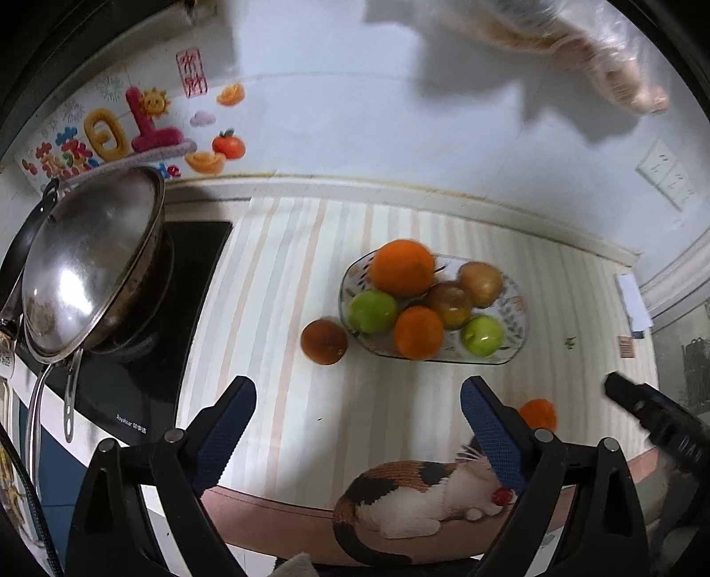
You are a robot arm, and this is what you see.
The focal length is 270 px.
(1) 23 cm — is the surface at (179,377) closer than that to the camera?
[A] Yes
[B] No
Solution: [B] No
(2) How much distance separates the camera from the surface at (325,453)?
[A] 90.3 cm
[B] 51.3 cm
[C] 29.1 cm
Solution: [C] 29.1 cm
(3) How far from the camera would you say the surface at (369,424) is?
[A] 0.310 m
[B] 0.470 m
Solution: [A] 0.310 m
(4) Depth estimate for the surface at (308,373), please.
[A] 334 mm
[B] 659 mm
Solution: [A] 334 mm
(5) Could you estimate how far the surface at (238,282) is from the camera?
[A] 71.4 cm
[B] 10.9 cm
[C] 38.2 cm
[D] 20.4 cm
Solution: [C] 38.2 cm
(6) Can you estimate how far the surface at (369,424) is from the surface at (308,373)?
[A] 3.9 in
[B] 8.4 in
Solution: [A] 3.9 in
